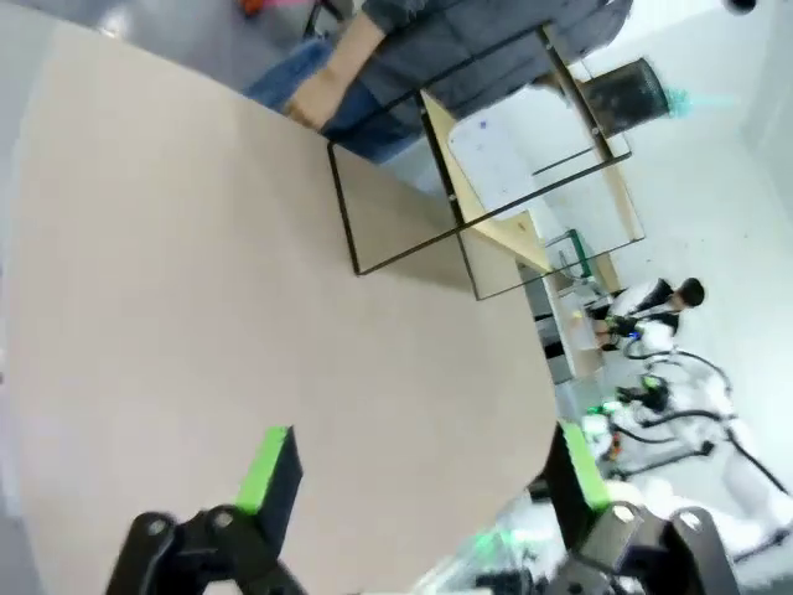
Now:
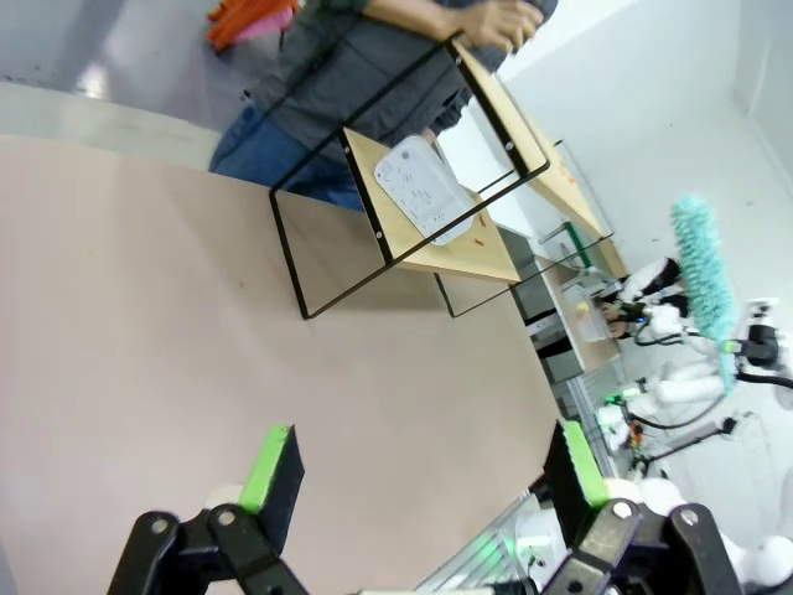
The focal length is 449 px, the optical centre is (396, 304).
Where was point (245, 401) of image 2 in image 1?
[299, 350]
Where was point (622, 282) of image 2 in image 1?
[615, 296]
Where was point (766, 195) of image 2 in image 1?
[763, 231]
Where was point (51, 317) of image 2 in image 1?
[103, 226]
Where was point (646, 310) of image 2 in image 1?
[638, 325]
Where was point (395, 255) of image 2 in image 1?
[467, 220]
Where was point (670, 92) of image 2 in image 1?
[684, 118]
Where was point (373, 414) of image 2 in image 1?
[411, 383]
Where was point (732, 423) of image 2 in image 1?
[710, 446]
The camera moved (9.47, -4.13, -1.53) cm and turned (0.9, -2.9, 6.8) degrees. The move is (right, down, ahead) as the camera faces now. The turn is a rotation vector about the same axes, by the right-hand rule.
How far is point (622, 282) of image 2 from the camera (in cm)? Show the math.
Match in image 1: (615, 296)
Lens distortion: too large to triangulate
Estimated depth ≈ 263.7 cm
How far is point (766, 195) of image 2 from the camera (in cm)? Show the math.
Match in image 1: (763, 231)
Lens distortion: too large to triangulate
Estimated depth ≈ 251.4 cm
